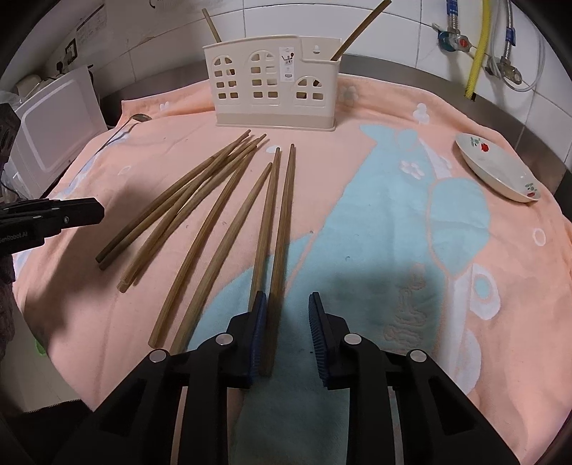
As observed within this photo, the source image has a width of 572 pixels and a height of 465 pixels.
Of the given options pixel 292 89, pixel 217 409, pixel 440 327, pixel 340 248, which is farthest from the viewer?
pixel 292 89

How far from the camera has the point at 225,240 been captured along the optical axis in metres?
0.163

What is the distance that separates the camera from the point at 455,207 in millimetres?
183

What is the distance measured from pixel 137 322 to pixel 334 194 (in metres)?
0.194

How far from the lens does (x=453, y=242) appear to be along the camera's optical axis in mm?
153

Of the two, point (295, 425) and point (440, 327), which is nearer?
point (295, 425)

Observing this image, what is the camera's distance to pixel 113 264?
153 millimetres

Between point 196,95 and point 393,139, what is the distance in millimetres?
389

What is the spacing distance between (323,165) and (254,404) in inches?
8.78

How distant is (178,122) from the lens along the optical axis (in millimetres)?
345

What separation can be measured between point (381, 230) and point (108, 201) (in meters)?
0.310

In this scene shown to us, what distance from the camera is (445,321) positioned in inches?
4.44

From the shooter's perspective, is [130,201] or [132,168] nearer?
[130,201]

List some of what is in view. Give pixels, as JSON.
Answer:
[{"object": "white appliance", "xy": [53, 136]}]

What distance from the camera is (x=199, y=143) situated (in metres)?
0.276

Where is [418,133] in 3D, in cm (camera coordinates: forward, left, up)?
(30.0, -23.3, 19.2)

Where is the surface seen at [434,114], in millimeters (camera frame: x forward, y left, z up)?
(291, -281, 243)

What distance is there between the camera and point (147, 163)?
256 mm
